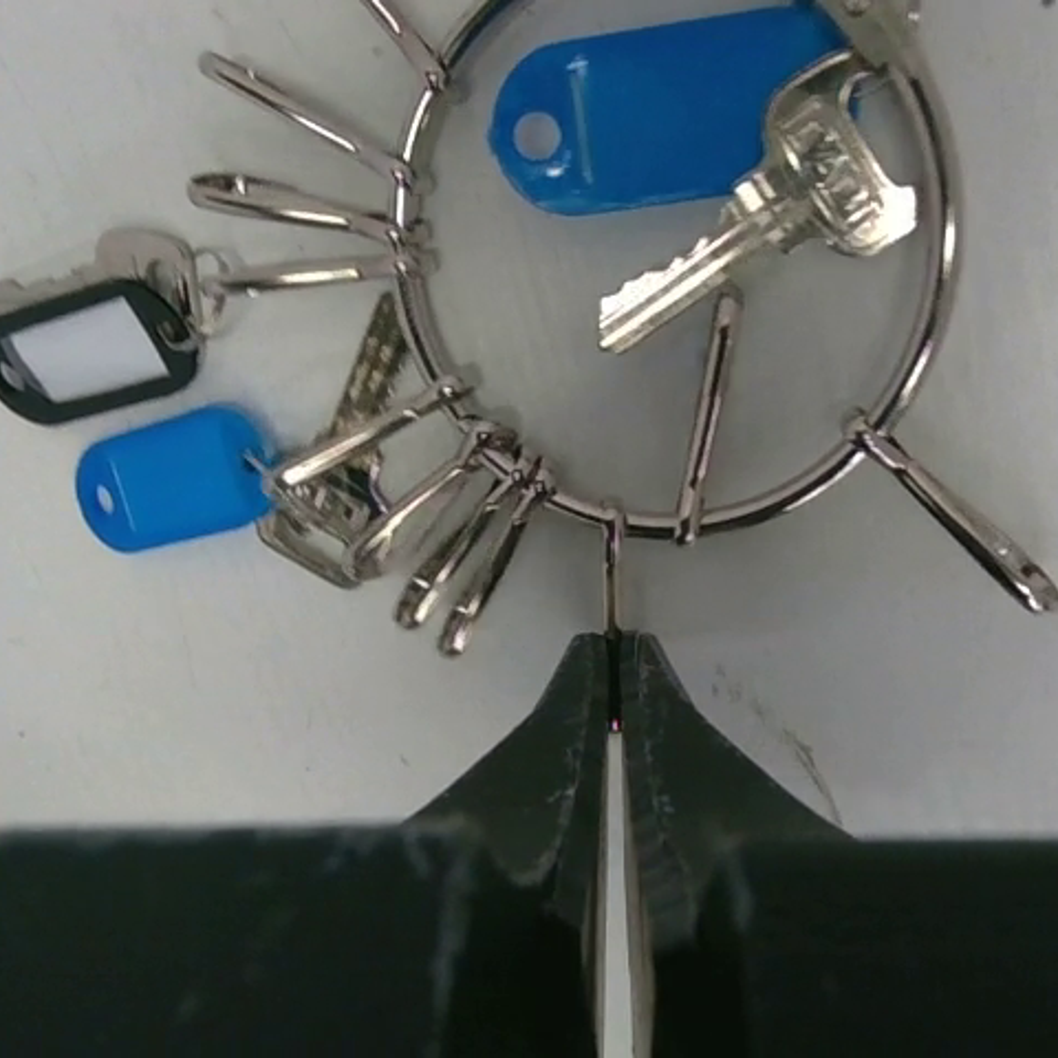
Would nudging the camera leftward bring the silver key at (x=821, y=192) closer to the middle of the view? no
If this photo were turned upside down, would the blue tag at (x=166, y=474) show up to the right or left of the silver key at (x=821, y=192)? right
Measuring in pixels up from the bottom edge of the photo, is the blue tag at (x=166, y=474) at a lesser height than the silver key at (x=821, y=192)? yes
